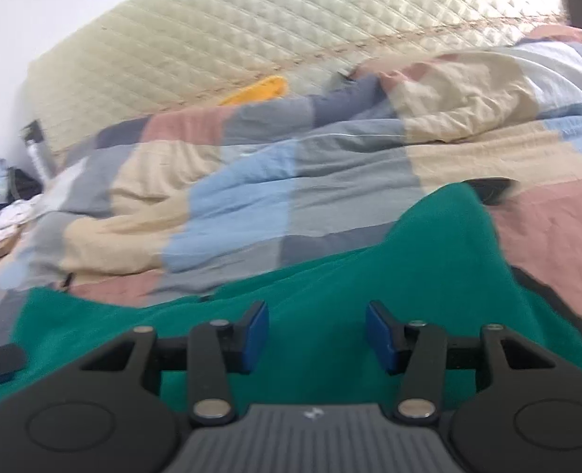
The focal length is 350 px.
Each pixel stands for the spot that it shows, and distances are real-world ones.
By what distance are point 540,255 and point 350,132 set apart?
13.47 inches

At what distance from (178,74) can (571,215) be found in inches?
37.25

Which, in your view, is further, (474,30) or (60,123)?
(60,123)

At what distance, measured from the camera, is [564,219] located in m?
0.269

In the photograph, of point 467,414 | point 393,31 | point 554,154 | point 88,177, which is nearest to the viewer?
point 467,414

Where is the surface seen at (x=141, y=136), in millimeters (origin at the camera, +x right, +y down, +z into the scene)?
(-328, -213, 692)

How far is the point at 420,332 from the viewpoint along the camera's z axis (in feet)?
0.298

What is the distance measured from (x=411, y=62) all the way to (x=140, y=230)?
0.618 meters

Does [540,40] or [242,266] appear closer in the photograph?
[242,266]

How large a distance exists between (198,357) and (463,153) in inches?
18.25

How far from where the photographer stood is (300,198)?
18.18 inches

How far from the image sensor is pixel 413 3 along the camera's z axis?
29.33 inches

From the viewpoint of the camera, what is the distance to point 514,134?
1.410ft

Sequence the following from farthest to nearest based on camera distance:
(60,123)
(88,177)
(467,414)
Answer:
(60,123) > (88,177) > (467,414)

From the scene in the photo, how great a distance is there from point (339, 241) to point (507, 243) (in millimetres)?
166

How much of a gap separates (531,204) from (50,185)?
41.69 inches

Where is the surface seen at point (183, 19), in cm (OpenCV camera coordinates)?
(-30.4, -58.5, 79.3)

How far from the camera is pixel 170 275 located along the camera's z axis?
0.412 metres

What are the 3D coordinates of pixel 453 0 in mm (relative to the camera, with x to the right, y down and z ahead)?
(438, -654, 728)

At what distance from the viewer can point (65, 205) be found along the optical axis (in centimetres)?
66.8

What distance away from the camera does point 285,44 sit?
0.819 meters

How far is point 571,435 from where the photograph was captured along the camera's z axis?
39mm

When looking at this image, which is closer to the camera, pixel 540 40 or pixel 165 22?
pixel 540 40
